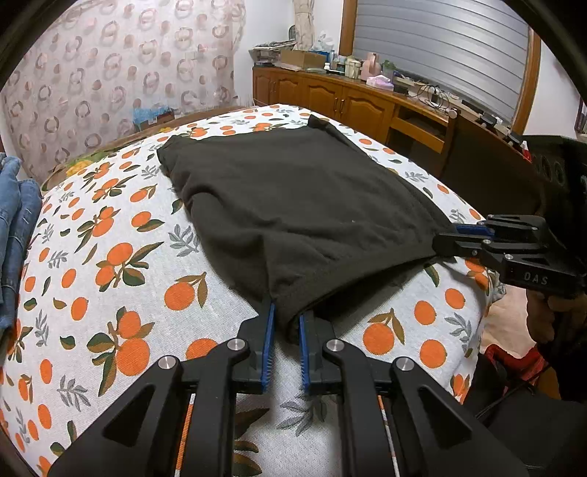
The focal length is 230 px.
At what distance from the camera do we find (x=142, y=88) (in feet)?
3.968

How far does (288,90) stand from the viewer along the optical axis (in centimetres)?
149.3

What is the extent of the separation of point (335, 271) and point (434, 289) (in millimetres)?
90

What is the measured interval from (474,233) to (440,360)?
0.110 m

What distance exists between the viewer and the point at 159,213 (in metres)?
0.176

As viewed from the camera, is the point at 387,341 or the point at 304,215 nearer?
the point at 387,341

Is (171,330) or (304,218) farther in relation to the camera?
(304,218)

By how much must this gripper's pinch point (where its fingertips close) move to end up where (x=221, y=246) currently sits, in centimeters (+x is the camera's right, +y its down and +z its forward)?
(-4.1, -3.5, 0.7)

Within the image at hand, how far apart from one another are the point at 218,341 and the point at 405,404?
9.9 centimetres

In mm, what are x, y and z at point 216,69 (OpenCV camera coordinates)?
(-619, -1548, 1454)

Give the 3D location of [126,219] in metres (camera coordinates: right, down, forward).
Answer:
(-0.149, -0.025, 0.169)

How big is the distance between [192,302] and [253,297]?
0.128 feet

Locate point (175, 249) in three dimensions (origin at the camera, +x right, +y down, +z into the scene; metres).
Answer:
(-0.083, 0.002, 0.153)

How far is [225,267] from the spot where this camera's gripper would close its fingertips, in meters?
0.045

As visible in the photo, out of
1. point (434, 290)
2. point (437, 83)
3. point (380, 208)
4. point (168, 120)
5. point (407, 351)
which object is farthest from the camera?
point (168, 120)

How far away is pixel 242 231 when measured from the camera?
0.138 metres

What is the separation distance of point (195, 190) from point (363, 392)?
0.168 meters

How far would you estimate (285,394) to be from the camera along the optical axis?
3.86 inches

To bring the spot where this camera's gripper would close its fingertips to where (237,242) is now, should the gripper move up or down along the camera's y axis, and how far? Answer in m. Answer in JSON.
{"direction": "up", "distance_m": 0.038}

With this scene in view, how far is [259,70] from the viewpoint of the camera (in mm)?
1620

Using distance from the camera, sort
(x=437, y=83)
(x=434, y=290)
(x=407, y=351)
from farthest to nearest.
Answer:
(x=437, y=83) → (x=434, y=290) → (x=407, y=351)

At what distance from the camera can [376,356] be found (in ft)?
0.367

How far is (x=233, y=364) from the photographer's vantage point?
0.068 m

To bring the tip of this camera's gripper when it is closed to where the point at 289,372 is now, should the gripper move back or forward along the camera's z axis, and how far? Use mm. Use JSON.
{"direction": "back", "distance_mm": 24}

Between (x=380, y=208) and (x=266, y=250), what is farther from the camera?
(x=380, y=208)

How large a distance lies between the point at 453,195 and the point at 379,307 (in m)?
0.222

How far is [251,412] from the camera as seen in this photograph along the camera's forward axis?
0.297ft
